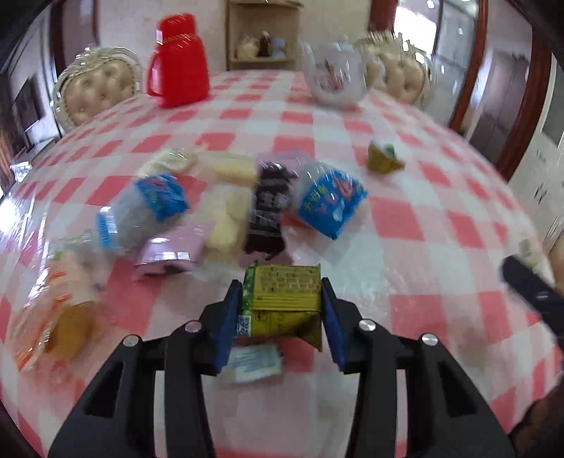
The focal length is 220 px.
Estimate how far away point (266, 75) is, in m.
0.614
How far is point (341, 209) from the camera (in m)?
0.158
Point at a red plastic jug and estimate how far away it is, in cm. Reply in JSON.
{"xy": [178, 60], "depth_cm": 31.1}
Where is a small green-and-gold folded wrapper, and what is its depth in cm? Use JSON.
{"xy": [384, 159], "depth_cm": 22.2}
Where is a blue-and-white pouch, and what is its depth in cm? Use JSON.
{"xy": [328, 201], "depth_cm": 15.8}
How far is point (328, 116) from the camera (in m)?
0.360
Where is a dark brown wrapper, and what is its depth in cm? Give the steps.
Position in the image: (268, 208)
Endpoints: (263, 253), (280, 164)
Size in pixels = √((280 - 263)² + (253 - 164)²) = 91 px
Physical size ≈ 6.1 cm
Distance = focal length × physical size / size in pixels = 220 × 6.1 / 91 = 14.7 cm
